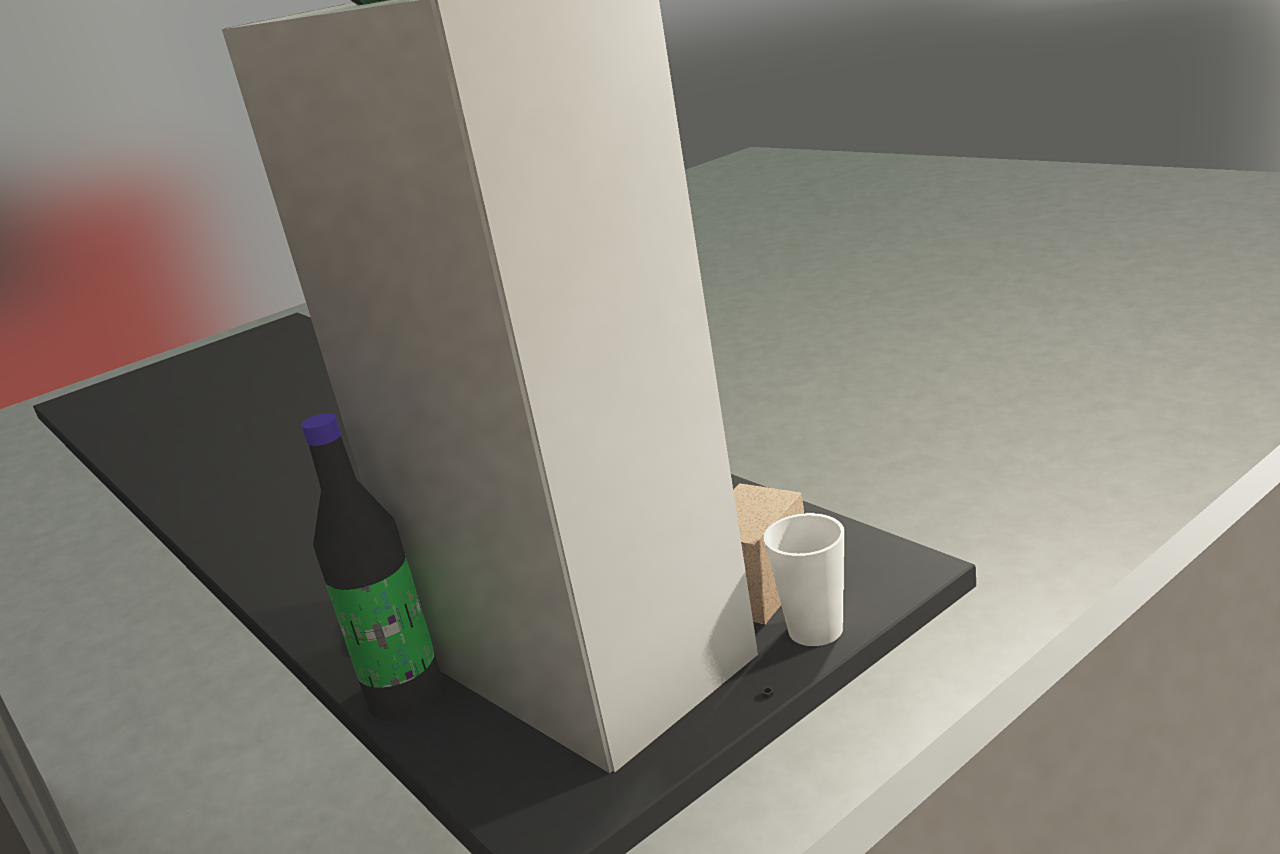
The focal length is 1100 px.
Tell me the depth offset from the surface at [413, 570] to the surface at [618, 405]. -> -0.201m
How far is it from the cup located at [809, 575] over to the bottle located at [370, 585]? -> 0.397m
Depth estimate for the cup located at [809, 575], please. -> 1.001m
